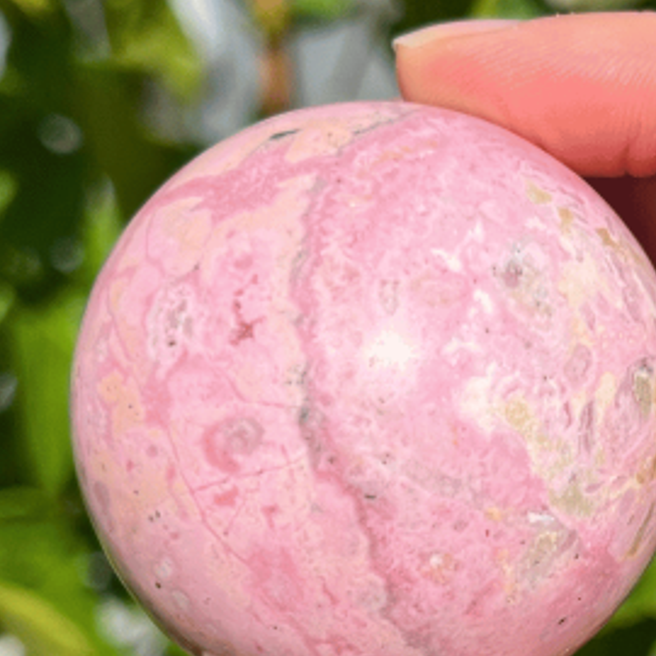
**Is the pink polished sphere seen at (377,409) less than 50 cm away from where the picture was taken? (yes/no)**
Yes.

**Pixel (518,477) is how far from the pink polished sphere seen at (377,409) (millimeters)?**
16 mm.

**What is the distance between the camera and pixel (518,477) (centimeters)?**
20.3 cm.

